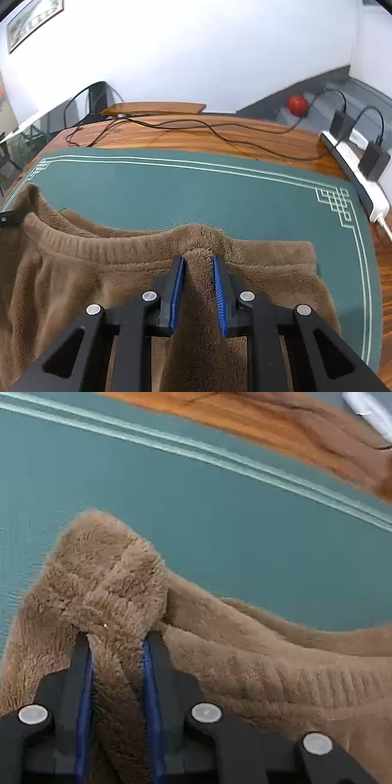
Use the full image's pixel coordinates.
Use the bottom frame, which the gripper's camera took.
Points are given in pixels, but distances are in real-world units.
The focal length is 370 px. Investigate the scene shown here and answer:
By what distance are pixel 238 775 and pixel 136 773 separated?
0.207 ft

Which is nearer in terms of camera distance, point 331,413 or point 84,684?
point 84,684

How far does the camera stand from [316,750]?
7.3 cm

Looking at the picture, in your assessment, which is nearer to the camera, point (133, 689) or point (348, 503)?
point (133, 689)

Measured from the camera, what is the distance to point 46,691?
0.084 metres

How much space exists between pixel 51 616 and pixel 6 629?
0.189ft

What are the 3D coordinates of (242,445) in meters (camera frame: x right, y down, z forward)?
(0.044, -0.122, 0.306)

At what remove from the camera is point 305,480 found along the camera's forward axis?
32.8 cm

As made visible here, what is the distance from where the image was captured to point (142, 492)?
0.229 metres

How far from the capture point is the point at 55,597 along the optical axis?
0.382 ft

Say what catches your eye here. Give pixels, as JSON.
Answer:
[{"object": "brown fleece garment", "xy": [275, 668]}]

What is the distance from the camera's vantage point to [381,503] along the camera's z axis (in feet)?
1.296

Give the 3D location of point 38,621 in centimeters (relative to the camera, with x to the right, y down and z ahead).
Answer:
(-5.1, 1.2, 11.4)

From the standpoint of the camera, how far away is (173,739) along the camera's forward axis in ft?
0.250

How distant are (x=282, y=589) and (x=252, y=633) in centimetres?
8.2

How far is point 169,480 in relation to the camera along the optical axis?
245 mm

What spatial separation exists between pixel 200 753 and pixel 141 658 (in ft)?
0.142

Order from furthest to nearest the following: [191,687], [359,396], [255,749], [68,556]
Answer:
[359,396] → [68,556] → [191,687] → [255,749]
